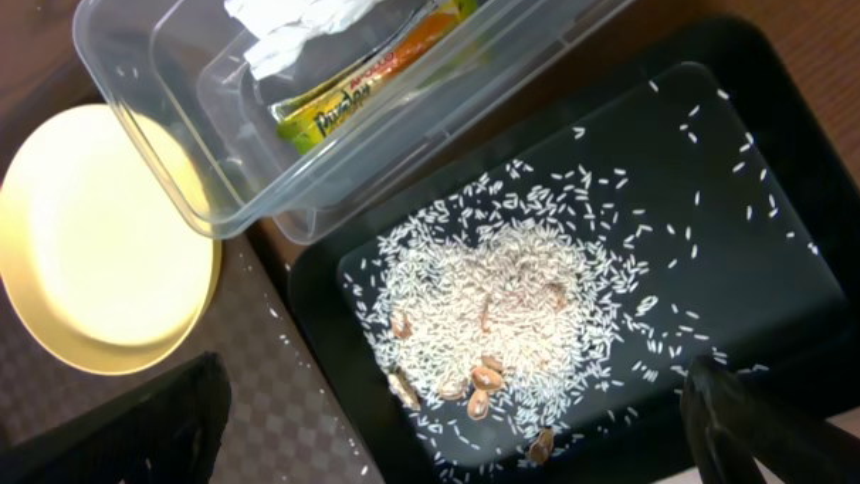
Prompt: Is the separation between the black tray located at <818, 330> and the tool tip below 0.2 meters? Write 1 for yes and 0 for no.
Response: 0

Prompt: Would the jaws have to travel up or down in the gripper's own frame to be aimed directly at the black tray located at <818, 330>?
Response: down

